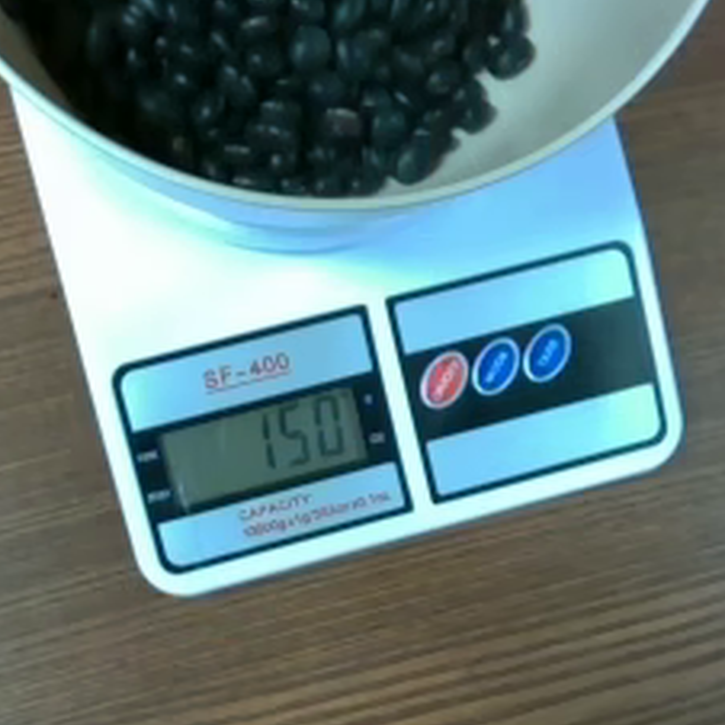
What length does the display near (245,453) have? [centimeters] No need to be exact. Estimated 5 cm.
